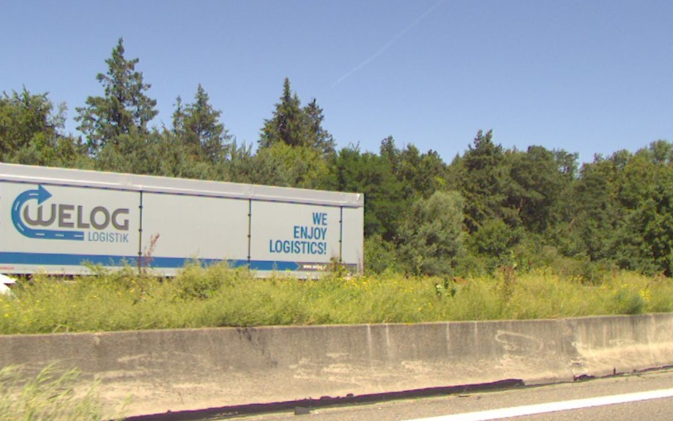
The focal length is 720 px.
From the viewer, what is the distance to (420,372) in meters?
8.82

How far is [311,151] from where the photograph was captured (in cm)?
7531

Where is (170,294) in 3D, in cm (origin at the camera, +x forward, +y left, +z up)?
(755, 178, -86)

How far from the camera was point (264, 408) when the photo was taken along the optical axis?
686 centimetres

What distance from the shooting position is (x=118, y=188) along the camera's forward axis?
66.3 feet

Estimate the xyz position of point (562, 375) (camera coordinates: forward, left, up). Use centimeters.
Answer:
(1035, -300, -216)

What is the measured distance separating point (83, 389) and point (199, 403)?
120 cm

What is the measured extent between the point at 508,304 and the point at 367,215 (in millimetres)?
15967

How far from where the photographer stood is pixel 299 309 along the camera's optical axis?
27.4 ft

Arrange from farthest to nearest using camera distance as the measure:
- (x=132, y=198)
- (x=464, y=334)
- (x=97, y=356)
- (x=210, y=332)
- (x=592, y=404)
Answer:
(x=132, y=198), (x=464, y=334), (x=592, y=404), (x=210, y=332), (x=97, y=356)

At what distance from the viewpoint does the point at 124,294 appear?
8547 millimetres

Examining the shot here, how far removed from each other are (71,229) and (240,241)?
5653 millimetres

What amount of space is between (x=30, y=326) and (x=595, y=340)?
862cm

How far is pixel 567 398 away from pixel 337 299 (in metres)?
2.88

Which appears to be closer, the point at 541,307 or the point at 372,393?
the point at 372,393

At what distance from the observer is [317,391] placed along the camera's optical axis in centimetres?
776

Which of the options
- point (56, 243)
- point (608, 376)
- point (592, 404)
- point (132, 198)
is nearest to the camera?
point (592, 404)

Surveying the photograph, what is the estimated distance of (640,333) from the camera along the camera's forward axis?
12683 mm

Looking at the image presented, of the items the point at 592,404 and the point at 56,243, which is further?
the point at 56,243

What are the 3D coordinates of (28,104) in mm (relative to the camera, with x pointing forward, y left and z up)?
(55557, 24763, 8315)

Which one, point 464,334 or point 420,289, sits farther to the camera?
point 420,289

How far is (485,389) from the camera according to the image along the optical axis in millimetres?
8608

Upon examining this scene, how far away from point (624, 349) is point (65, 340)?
29.8 ft
